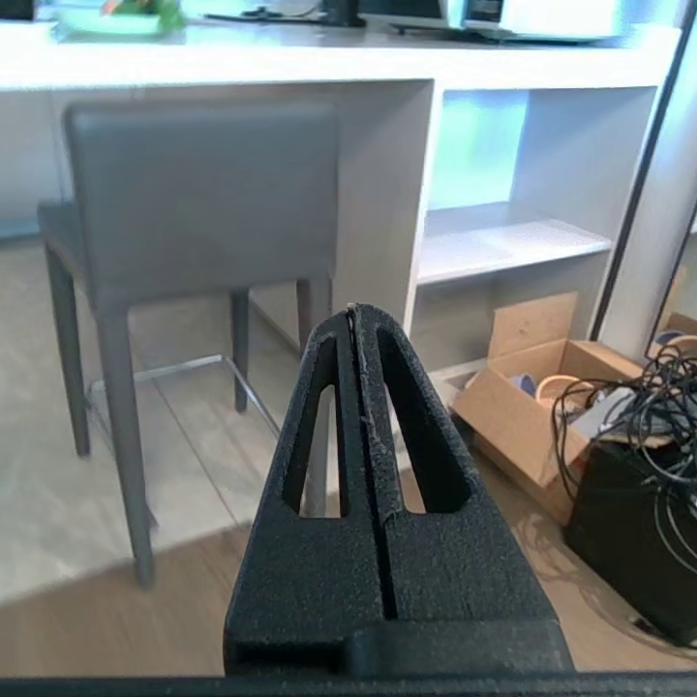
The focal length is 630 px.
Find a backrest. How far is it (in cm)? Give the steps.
Location: (203, 175)
Edge pixels: (78, 207), (337, 187)
Size in pixels = √((337 − 78)² + (207 − 187)²) = 260 px
True size ≈ 36.7 cm
Distance = focal length × true size ÷ size in pixels = 630 × 36.7 ÷ 260 = 88.9 cm
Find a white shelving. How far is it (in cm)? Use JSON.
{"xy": [487, 238], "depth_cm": 140.7}
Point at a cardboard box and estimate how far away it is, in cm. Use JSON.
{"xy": [534, 349], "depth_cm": 146.4}
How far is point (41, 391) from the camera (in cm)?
162.8
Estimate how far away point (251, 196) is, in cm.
87.2
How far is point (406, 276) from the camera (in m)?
1.19
